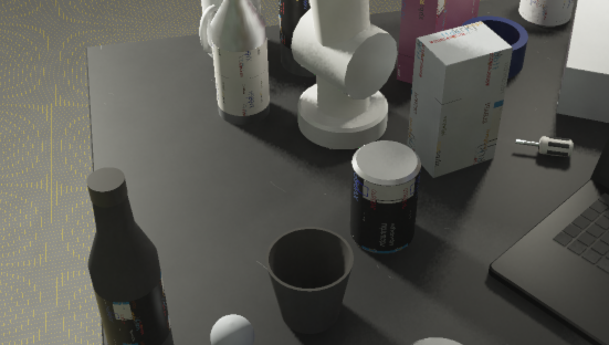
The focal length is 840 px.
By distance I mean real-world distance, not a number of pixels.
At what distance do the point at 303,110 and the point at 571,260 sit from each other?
1.275 ft

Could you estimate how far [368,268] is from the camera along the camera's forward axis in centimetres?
92.2

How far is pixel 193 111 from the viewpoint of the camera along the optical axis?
1145 millimetres

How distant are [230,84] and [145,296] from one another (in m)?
0.403

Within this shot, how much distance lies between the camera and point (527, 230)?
0.962m

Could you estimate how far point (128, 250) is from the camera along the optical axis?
2.356ft

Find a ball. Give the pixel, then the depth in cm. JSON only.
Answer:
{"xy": [232, 336], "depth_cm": 80.6}

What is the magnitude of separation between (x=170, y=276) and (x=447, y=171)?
362 mm

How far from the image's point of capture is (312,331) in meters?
0.851

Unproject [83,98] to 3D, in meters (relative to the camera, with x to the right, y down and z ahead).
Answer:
(-0.690, -0.231, 2.662)

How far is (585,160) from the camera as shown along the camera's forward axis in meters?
1.056

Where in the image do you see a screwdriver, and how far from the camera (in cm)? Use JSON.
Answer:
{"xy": [552, 146], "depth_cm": 104.9}

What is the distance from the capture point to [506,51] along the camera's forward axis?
0.952m

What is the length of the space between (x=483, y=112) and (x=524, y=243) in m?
0.171

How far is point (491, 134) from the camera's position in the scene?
1.030 m

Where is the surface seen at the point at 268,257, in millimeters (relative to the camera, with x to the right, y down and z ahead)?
(-36, 83, 827)
